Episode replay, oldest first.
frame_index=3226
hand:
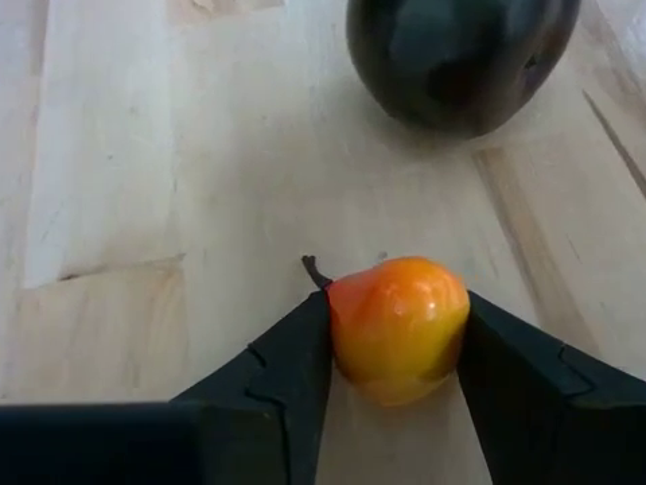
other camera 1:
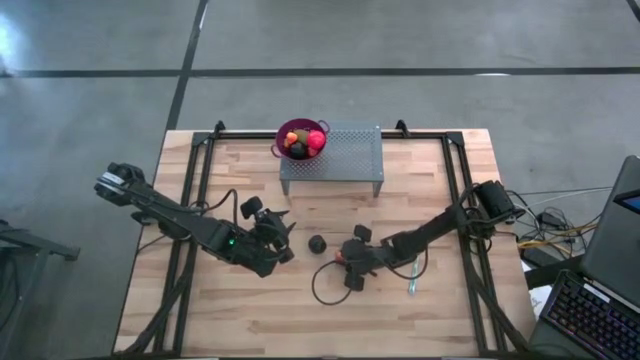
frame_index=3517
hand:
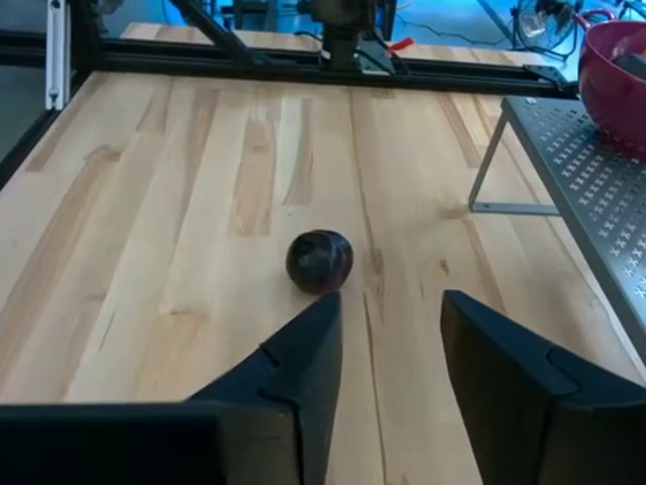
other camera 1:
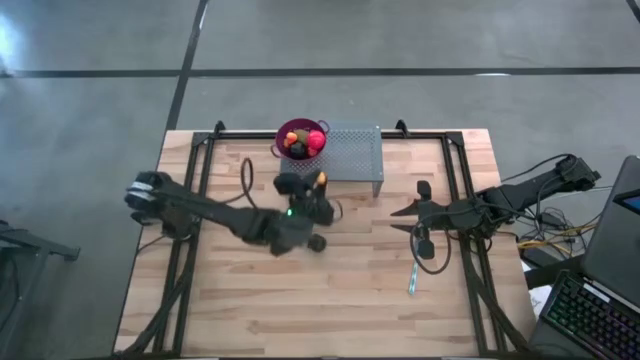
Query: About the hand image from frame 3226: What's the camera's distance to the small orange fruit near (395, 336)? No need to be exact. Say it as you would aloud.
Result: Eighty millimetres.
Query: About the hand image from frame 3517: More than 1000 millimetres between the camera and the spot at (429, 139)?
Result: No.
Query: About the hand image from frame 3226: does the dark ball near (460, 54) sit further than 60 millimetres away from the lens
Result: Yes.
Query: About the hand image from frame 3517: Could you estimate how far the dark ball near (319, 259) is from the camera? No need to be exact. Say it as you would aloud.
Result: Three hundred sixty-four millimetres.
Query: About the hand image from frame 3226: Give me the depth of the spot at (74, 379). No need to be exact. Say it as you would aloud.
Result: One hundred thirteen millimetres.
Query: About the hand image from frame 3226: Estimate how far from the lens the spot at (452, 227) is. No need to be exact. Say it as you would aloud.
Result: One hundred twenty-one millimetres.
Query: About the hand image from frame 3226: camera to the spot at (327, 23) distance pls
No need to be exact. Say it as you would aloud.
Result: One hundred sixty-one millimetres.
